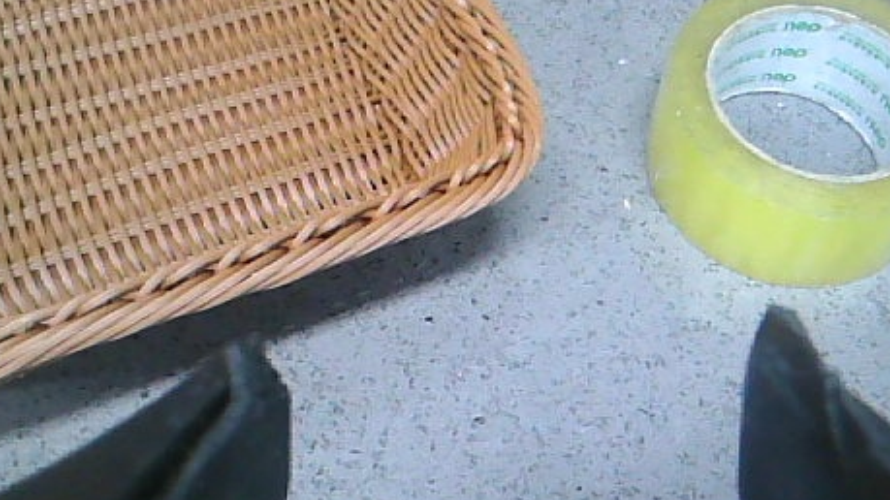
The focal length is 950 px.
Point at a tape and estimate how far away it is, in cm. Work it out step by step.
Location: (834, 47)
Opposite edges: (725, 264), (883, 0)
Size in pixels = √((883 − 725)² + (264 − 0)²) = 308 px
Physical size ≈ 11.9 cm
Distance from the camera = focal length × physical size ÷ size in pixels = 950 × 11.9 ÷ 308 = 36.7 cm
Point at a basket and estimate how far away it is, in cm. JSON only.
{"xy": [222, 66], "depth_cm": 37.0}
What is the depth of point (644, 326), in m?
0.34
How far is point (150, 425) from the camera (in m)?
0.09
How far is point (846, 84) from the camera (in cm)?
38.3
